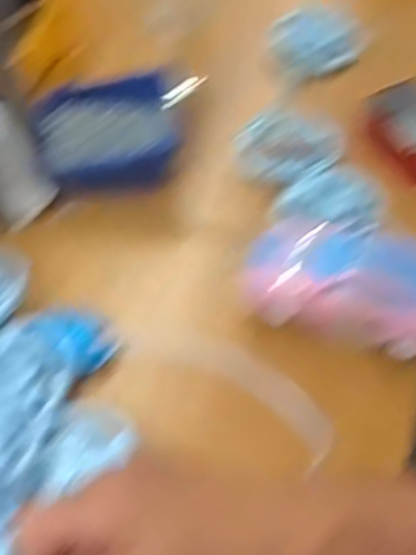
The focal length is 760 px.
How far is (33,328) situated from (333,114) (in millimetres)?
405

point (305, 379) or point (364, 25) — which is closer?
point (305, 379)

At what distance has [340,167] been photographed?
75.4 centimetres

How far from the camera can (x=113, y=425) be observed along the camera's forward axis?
0.61 meters

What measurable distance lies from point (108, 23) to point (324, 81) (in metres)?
0.24

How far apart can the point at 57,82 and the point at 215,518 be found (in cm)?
61.7

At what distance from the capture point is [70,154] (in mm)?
732

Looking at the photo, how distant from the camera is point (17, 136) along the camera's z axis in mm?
707

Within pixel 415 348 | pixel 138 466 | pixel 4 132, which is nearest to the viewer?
pixel 138 466

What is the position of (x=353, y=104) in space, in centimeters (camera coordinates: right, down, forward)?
(15.6, -18.5, 82.5)

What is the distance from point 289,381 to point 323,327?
0.06 metres

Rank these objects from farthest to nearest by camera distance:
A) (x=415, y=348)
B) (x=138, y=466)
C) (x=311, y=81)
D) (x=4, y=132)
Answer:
(x=311, y=81) → (x=4, y=132) → (x=415, y=348) → (x=138, y=466)

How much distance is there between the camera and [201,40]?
87.0cm

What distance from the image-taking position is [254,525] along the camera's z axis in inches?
12.68

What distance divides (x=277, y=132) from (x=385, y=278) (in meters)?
0.25

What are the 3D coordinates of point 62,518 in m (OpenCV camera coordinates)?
(-0.061, 0.102, 0.318)

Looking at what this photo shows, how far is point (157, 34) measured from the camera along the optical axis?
0.85 meters

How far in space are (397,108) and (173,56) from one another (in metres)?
0.25

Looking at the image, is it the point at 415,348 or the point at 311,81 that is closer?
the point at 415,348

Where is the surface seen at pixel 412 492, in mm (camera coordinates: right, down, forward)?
(91, 95, 331)

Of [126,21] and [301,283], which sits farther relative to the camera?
[126,21]

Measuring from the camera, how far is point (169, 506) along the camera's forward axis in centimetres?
31.7

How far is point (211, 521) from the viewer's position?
317 millimetres
